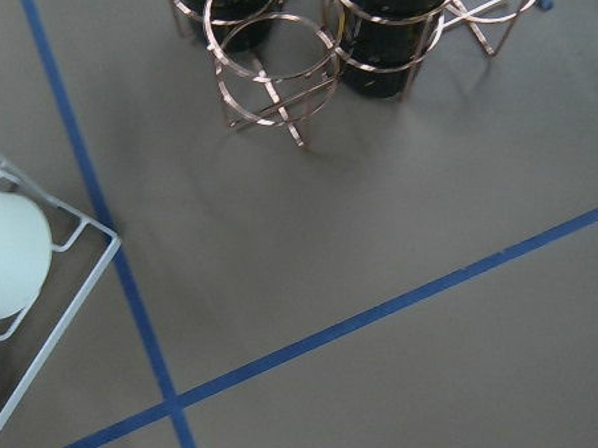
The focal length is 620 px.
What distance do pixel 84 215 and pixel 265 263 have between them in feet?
0.459

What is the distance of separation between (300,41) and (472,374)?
0.295m

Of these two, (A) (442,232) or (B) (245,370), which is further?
(A) (442,232)

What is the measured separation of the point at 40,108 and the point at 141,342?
202 mm

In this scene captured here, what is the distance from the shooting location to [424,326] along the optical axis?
1.469 feet

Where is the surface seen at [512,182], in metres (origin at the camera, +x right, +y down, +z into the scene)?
(0.168, -0.033, 0.479)

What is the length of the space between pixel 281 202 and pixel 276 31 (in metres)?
0.146

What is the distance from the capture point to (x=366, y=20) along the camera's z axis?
1.352ft

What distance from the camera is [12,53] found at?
1.654 ft

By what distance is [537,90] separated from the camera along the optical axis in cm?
50.1

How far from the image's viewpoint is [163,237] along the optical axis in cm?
46.4

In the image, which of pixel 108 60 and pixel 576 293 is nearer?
pixel 576 293

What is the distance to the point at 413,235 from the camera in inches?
18.39

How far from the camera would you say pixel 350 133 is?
489mm

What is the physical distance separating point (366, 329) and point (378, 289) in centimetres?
3.1

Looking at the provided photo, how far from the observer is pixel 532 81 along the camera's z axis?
1.650ft

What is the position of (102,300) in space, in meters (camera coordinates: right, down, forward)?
(-0.143, 0.056, 0.451)

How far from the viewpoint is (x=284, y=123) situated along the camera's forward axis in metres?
0.487

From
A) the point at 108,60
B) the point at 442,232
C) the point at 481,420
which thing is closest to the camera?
the point at 481,420

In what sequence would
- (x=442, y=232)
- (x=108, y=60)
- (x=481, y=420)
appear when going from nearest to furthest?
(x=481, y=420)
(x=442, y=232)
(x=108, y=60)

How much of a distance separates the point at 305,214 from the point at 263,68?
127mm

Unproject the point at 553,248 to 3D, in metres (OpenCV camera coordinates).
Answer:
(0.195, 0.019, 0.465)

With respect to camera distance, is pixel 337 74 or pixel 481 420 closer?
pixel 481 420
